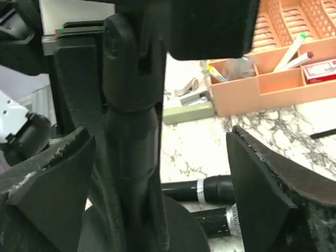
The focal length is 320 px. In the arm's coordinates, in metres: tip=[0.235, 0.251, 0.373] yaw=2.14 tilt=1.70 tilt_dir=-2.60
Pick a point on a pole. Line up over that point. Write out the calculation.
Pole: at (130, 138)
Spot straight below the gripper: (159, 133)
Gap right in the image ≈ -0.011 m
Gap up in the image ≈ -0.008 m
Image right, in the arm's axes = (cos(yaw), sin(yaw)) = (cos(2.14), sin(2.14)) = (-0.539, 0.842)
Image up, in the arm's axes = (-sin(yaw), cos(yaw)) = (-0.842, -0.539)
Move = gap right * image right + gap up * image up = -0.011 * (-0.539, 0.842) + (-0.008) * (-0.842, -0.539) = (0.013, -0.005) m
Goal = tip + move = (0.235, 0.251) + (0.013, -0.005) = (0.248, 0.246) m
Distance to move = sqrt(0.013^2 + (-0.005)^2) = 0.014 m
Already lined up (within 0.02 m)? 0.014 < 0.02, so yes
